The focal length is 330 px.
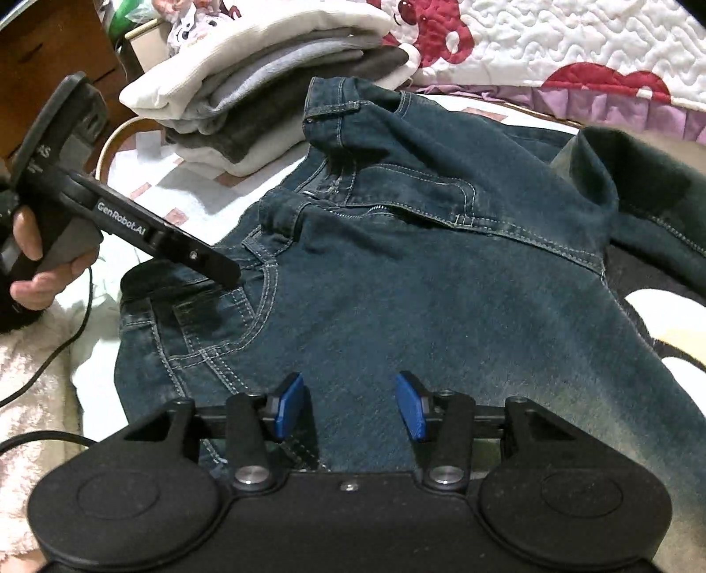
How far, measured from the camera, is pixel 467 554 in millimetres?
39

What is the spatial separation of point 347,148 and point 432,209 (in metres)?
0.086

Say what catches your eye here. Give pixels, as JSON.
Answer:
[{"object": "white patterned bedsheet", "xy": [207, 194]}]

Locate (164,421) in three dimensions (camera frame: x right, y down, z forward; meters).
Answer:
(-0.056, 0.033, 0.080)

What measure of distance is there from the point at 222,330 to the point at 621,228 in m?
0.297

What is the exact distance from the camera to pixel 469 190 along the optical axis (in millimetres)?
215

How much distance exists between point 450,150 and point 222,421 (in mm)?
231

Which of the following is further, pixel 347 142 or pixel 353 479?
pixel 347 142

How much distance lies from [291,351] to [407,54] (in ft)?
1.702

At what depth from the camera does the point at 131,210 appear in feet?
0.460

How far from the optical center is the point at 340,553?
0.130ft

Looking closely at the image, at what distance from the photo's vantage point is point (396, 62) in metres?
0.420

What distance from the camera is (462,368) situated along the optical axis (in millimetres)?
159

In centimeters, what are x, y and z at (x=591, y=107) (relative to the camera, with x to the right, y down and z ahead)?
(31.7, -27.1, 29.7)

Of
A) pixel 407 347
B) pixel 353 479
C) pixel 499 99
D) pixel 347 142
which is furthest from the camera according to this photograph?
pixel 499 99

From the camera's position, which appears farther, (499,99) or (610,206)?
(499,99)

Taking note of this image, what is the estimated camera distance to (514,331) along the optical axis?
0.164m

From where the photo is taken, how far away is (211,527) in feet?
0.136
